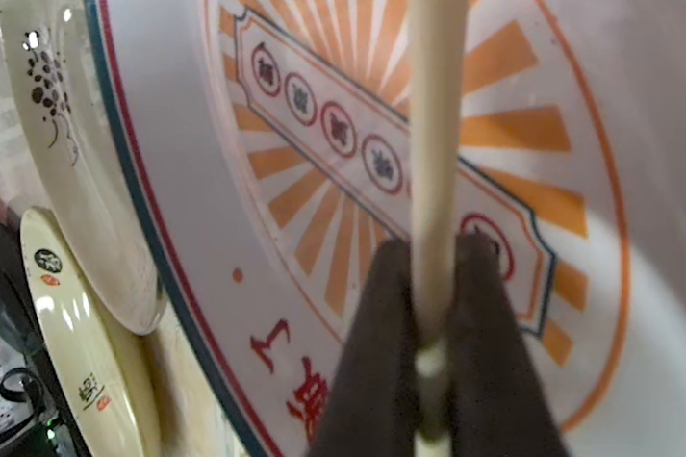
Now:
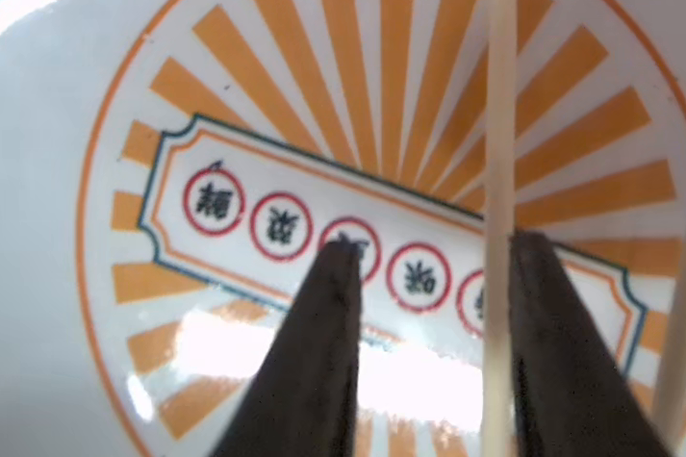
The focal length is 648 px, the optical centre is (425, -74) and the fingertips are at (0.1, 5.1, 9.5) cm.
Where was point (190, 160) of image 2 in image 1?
[250, 38]
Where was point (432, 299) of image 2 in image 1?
[392, 185]
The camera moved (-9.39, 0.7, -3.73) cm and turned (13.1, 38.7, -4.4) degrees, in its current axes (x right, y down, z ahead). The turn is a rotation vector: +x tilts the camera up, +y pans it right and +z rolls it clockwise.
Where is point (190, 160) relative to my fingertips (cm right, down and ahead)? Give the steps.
In image 1: (250, 38)
Lens distortion: small
With the camera's turn undone = (250, 38) rotated by (-13.1, -38.7, 4.4) degrees = (-559, 295)
Disparity in x = -559 - 190 = -749 px
Pixels from centre = -559 - 425 = -984 px
Depth = (focal length * move right - pixels from centre * move ahead) / disparity = (648 * (-9.39) - (-984) * (-3.73)) / (-749) = (-6084.72 - 3670.32) / (-749) = -9755.04 / (-749) = 13.0 cm
Right of the camera ≈ -4.7 cm
Down from the camera ≈ 4.4 cm
Offset = (right, down, depth) - fingertips = (-4.7, 4.4, 13.0) - (0.1, 5.1, 9.5) = (-4.8, -0.7, 3.5) cm
Is that point where the fingertips would close? no
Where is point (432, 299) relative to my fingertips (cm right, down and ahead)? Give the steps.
In image 1: (392, 185)
Lens distortion: small
With the camera's turn undone = (392, 185) rotated by (-13.1, -38.7, 4.4) degrees = (-258, 507)
Disparity in x = -258 - 432 = -690 px
Pixels from centre = -258 - 425 = -683 px
Depth = (focal length * move right - pixels from centre * move ahead) / disparity = (648 * (-9.39) - (-683) * (-3.73)) / (-690) = (-6084.72 - 2547.59) / (-690) = -8632.31 / (-690) = 12.5 cm
Right of the camera ≈ 0.1 cm
Down from the camera ≈ 6.7 cm
Offset = (right, down, depth) - fingertips = (0.1, 6.7, 12.5) - (0.1, 5.1, 9.5) = (0.0, 1.6, 3.0) cm
Is that point where the fingertips would close? no
